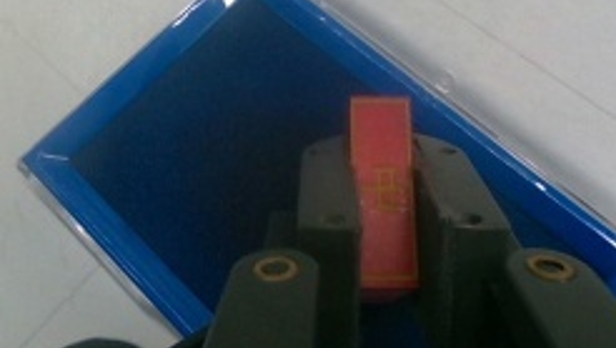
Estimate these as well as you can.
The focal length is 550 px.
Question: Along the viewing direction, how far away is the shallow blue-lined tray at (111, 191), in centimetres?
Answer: Roughly 13.6 cm.

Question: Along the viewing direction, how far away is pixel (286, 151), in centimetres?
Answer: Roughly 13.6 cm.

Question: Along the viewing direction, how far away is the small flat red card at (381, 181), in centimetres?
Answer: Roughly 9.5 cm.

